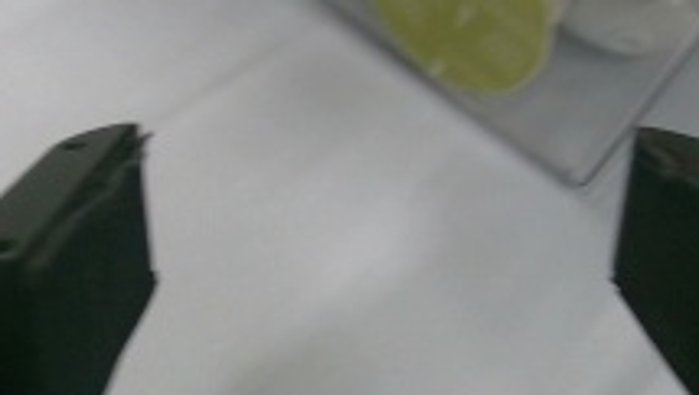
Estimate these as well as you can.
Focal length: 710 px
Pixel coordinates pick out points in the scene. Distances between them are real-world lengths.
Now find how far pixel (119, 210) is from pixel (632, 17).
13.9 cm
How far off is pixel (83, 256) from whoever took this picture?
8.3 cm
between pixel (475, 363) and pixel (70, 60) which is further from camera
pixel (70, 60)
